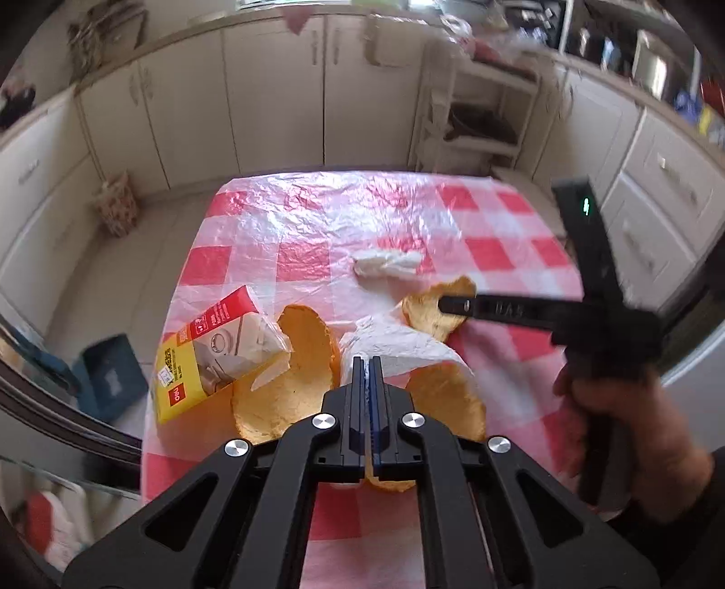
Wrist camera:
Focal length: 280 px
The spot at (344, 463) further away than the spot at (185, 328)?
Nope
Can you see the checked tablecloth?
Yep
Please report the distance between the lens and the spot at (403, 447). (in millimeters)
72
